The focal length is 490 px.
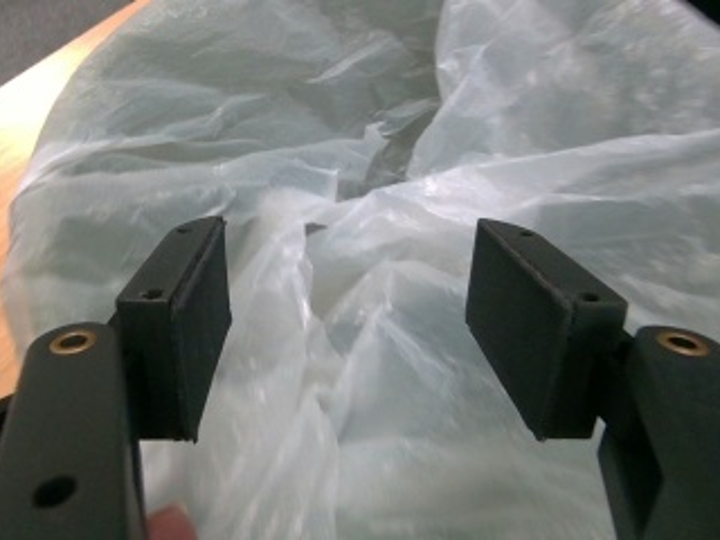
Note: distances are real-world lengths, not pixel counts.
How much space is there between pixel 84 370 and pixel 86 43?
45.5cm

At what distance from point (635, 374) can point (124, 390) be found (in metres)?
0.071

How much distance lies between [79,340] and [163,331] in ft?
0.041

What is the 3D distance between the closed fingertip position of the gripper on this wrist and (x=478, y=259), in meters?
0.031

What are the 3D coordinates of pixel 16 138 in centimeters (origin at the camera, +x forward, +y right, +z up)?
(35.8, -26.8, 10.3)

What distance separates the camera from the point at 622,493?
73mm

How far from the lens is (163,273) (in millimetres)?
83

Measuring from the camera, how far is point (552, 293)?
3.27 inches

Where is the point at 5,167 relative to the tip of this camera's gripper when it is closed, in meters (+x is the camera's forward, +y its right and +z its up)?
(0.238, -0.263, 0.073)

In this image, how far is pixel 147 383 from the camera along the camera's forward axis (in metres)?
0.077

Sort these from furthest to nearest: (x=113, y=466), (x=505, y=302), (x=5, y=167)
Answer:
(x=5, y=167) > (x=505, y=302) > (x=113, y=466)

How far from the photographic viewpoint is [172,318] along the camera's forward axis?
74 mm

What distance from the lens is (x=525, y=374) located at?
91 millimetres

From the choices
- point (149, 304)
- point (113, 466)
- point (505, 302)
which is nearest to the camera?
point (113, 466)

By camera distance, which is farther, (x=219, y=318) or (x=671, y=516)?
(x=219, y=318)

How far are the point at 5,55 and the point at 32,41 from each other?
78 mm

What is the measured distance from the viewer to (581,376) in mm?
82

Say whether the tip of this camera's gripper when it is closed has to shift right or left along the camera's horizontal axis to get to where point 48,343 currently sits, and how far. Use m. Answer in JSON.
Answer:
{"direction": "left", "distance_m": 0.043}

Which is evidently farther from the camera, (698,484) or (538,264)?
(538,264)

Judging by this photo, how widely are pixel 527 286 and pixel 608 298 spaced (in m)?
0.014

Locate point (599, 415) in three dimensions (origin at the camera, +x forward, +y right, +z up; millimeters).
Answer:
(83, 39, -24)

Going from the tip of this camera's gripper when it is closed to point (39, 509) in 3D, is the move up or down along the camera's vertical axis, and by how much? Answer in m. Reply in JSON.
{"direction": "down", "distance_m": 0.028}

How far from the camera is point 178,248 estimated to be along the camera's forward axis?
92 millimetres

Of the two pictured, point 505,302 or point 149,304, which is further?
point 505,302

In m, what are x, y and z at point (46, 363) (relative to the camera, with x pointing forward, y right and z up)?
(0.065, -0.044, -0.013)

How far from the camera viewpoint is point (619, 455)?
0.245 feet

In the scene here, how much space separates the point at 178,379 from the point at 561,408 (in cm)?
6.4
